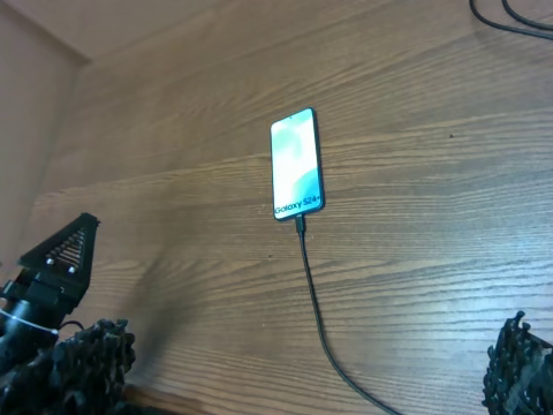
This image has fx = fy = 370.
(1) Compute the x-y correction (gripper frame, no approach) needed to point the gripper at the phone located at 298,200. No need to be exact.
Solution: left by 1 in / down by 5 in
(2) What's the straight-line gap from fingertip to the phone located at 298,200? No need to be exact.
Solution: 16 in
